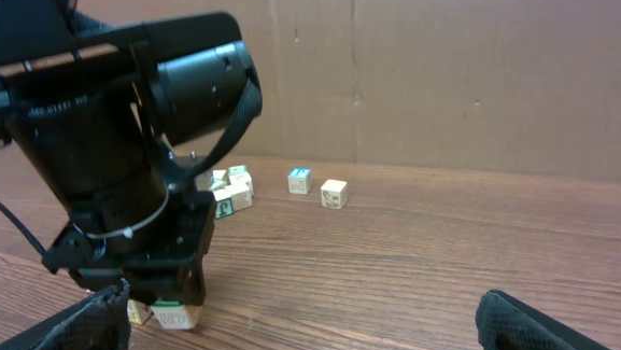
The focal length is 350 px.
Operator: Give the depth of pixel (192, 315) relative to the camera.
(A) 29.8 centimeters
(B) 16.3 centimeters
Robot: (A)
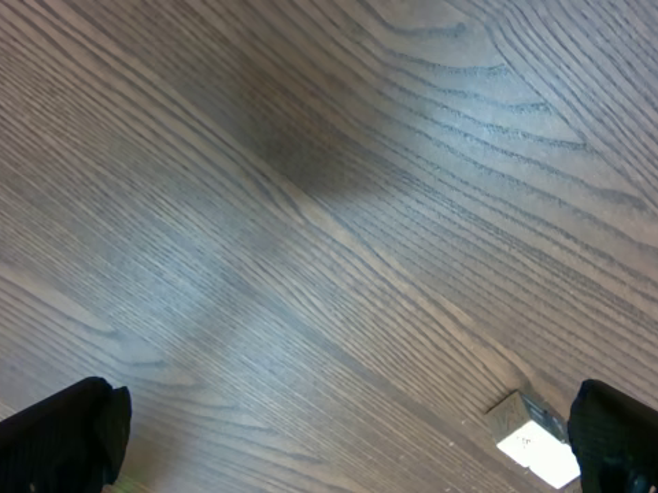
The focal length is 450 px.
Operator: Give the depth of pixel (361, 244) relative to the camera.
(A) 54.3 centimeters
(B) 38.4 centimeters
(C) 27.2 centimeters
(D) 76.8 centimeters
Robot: (C)
